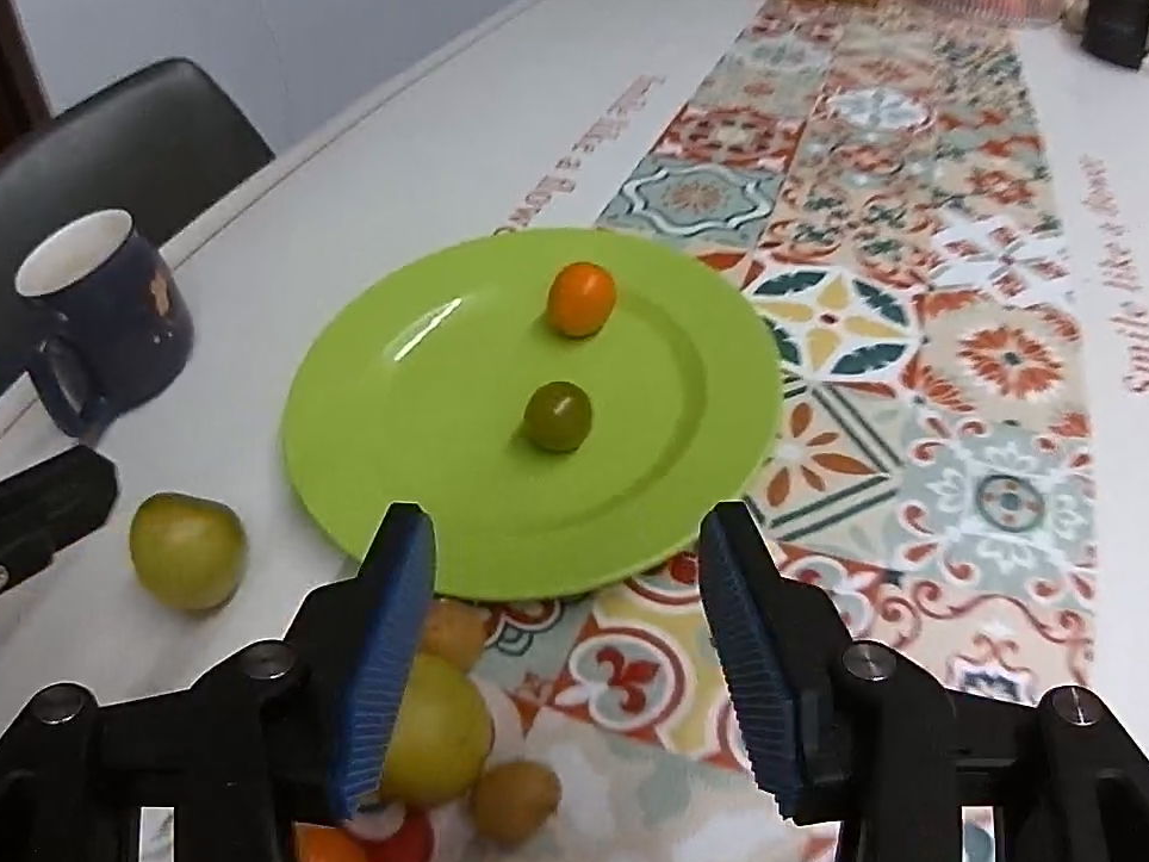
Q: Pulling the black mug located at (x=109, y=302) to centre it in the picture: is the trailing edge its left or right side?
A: left
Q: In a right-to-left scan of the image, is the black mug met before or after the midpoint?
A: after
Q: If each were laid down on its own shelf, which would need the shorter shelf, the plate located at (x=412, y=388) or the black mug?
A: the black mug
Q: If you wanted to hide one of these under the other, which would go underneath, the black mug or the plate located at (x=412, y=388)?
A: the black mug
